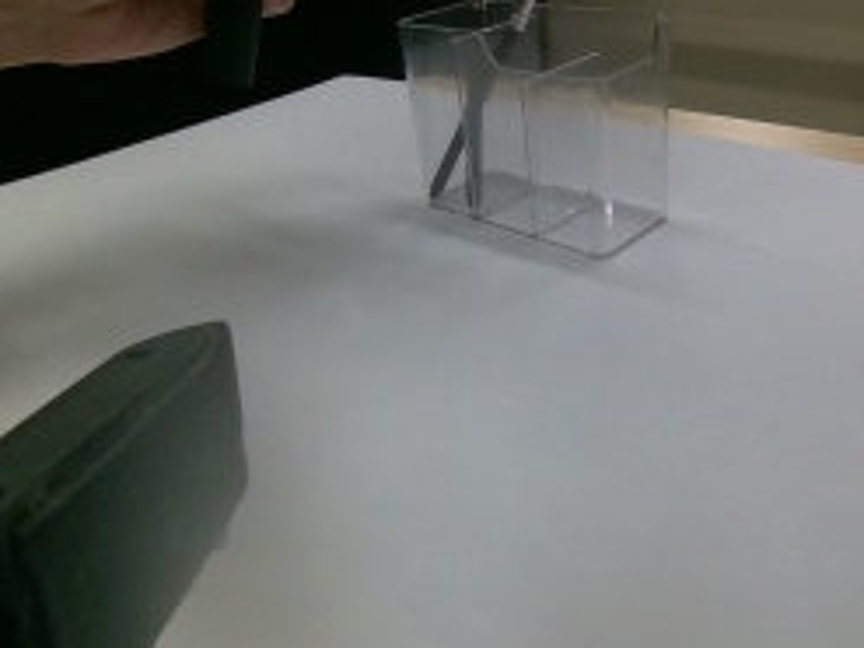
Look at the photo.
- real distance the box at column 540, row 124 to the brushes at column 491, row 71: 3.4cm
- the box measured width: 12.9cm
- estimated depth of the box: 34.0cm
